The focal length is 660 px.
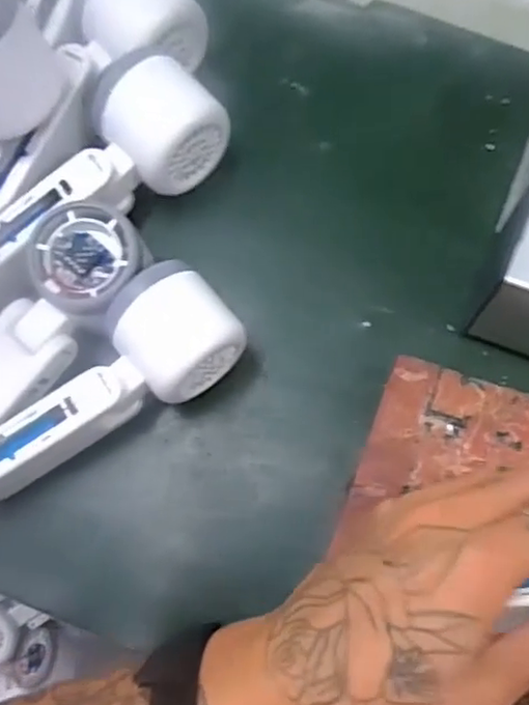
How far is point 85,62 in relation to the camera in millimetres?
388

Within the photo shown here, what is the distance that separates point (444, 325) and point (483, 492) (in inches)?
5.64

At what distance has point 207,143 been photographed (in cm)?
38.4

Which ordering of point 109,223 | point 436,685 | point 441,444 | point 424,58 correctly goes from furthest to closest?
point 424,58, point 109,223, point 441,444, point 436,685

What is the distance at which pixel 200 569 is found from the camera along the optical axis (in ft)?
1.17

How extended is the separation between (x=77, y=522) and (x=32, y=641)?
1.070 feet

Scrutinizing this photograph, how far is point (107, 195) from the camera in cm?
37.4

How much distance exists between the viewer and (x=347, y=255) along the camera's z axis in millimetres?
395

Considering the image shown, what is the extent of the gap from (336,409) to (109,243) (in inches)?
5.84

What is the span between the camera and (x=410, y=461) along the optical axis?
317mm

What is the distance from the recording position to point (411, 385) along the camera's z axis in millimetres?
329

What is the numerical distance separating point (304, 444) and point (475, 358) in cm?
10.8

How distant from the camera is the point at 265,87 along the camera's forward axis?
426mm

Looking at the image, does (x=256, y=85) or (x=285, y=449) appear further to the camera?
(x=256, y=85)

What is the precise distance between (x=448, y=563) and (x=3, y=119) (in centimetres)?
31.8

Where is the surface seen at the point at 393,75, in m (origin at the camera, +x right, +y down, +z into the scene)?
(0.079, -0.162, 0.424)

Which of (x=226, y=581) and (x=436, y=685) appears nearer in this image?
(x=436, y=685)

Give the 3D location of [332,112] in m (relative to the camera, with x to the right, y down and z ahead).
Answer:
(0.042, -0.139, 0.422)

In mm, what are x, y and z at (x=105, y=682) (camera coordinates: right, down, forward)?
(-67, 139, 263)

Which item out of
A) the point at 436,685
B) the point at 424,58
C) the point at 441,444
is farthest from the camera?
the point at 424,58

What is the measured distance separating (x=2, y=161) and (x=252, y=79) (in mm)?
154

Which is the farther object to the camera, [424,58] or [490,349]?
[424,58]

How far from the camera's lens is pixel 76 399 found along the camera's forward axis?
33.5cm
